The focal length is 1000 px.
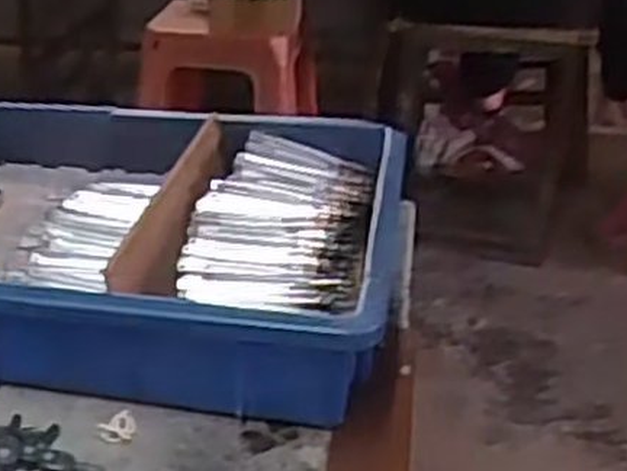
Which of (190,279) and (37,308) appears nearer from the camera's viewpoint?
(37,308)

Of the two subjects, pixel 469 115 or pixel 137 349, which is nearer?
pixel 137 349

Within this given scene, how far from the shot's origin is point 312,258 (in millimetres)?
633

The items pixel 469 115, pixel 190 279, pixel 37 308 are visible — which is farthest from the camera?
pixel 469 115

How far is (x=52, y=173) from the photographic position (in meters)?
0.766

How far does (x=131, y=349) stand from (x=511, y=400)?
1.097 meters

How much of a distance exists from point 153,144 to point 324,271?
20.0cm

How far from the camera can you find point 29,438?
51.8 cm

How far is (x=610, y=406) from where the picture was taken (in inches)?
60.30

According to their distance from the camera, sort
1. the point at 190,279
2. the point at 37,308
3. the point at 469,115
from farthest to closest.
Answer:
the point at 469,115, the point at 190,279, the point at 37,308

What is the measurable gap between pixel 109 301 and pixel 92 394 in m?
0.077

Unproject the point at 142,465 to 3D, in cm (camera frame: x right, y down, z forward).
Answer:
(-8.9, 12.1, 51.6)

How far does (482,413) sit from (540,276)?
1.382 feet

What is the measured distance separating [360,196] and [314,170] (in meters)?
0.045

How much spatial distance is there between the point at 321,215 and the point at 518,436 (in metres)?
0.909

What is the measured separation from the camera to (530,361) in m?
1.644

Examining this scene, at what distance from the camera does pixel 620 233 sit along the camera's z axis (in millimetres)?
1859

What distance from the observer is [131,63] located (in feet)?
7.799

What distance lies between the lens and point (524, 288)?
183.7cm

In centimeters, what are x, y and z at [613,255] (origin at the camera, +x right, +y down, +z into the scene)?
(48.5, 3.5, 186.6)

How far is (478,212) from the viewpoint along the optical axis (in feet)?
6.415

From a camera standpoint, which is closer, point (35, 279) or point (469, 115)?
point (35, 279)

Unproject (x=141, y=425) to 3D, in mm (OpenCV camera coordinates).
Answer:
(-94, 105, 544)
